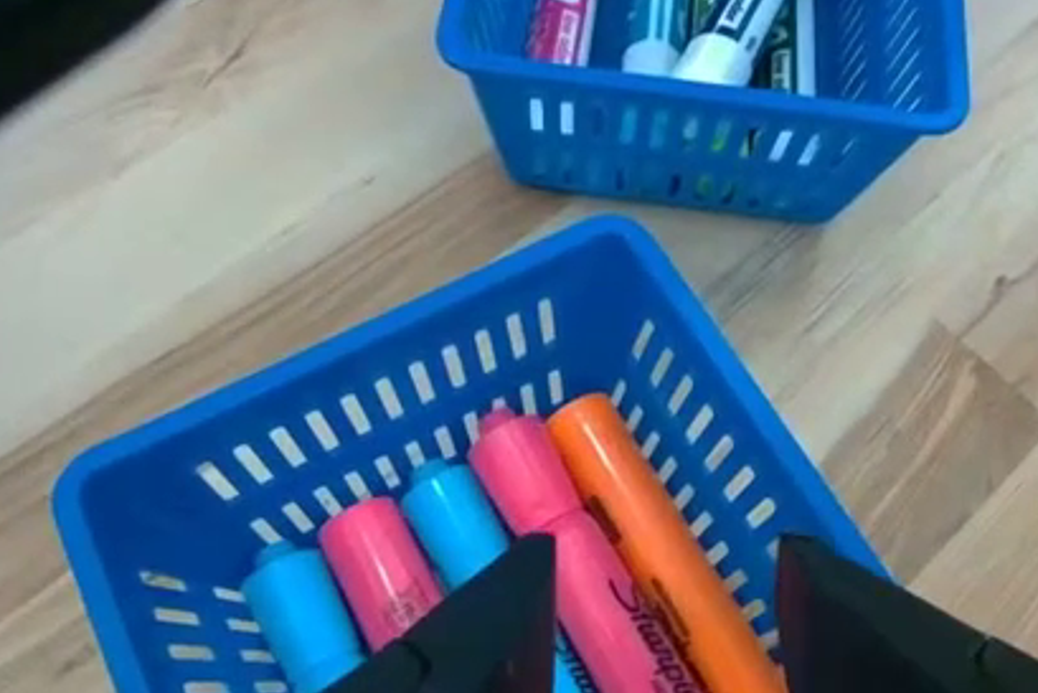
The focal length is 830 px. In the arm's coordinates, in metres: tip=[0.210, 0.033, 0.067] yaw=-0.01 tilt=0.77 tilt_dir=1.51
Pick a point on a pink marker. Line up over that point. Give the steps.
Pink marker: pixel (628, 663)
Going straight down, the gripper lands at: (636, 645)
Gap right in the image ≈ -0.001 m
Gap up in the image ≈ -0.003 m
Image right, in the arm's axes = (cos(yaw), sin(yaw)) = (cos(-0.01), sin(-0.01)) = (1.000, -0.010)
Image up, in the arm's axes = (-sin(yaw), cos(yaw)) = (0.010, 1.000)
Move = gap right * image right + gap up * image up = -0.001 * (1.000, -0.010) + (-0.003) * (0.010, 1.000) = (-0.001, -0.003) m
Target = tip + move = (0.210, 0.033) + (-0.001, -0.003) = (0.209, 0.030) m
Length of the move = sqrt((-0.001)^2 + (-0.003)^2) = 0.003 m
Lined up before the move (within 0.02 m)? 0.003 < 0.02, so yes
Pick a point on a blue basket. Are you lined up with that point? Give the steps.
Blue basket: pixel (610, 133)
Going straight down, the gripper lands at: (636, 645)
Gap right in the image ≈ -0.005 m
Gap up in the image ≈ 0.114 m
Image right, in the arm's axes = (cos(yaw), sin(yaw)) = (cos(-0.01), sin(-0.01)) = (1.000, -0.010)
Image up, in the arm's axes = (-sin(yaw), cos(yaw)) = (0.010, 1.000)
Move = gap right * image right + gap up * image up = -0.005 * (1.000, -0.010) + 0.114 * (0.010, 1.000) = (-0.004, 0.114) m
Target = tip + move = (0.210, 0.033) + (-0.004, 0.114) = (0.206, 0.147) m
Length of the move = sqrt((-0.004)^2 + 0.114^2) = 0.114 m
Lined up (within 0.02 m)? 0.114 >= 0.02, so no
